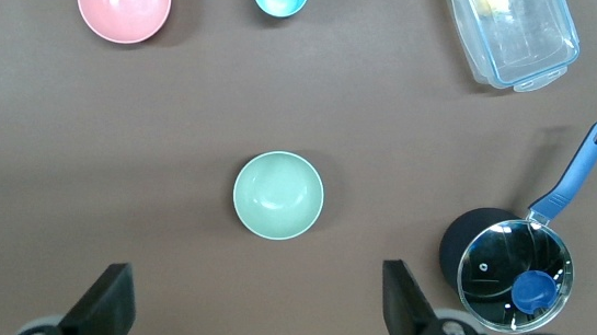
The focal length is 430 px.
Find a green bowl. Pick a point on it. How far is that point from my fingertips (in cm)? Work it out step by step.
Where the fingertips would meet: pixel (259, 266), depth ≈ 16.4 cm
Green bowl: pixel (278, 187), depth ≈ 67.7 cm
Forward = object depth − fingertip depth = 67.7 − 16.4 = 51.3 cm
Right of the fingertips ≈ -0.3 cm
Down from the fingertips ≈ 6.1 cm
Total distance = √(forward² + right² + down²) = √(51.3² + (-0.3)² + 6.1²) = 51.7 cm
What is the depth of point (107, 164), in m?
0.680
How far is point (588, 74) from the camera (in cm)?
67.3
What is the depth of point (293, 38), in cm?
66.8
